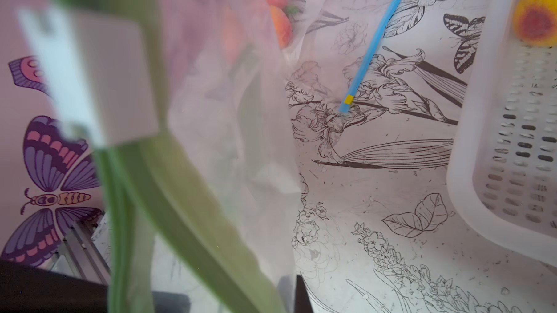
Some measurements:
The gripper's remaining advance to be level with the white basket at (520, 169) is 12.4 cm.
In the photo, the white basket at (520, 169) is found to the right of the gripper.
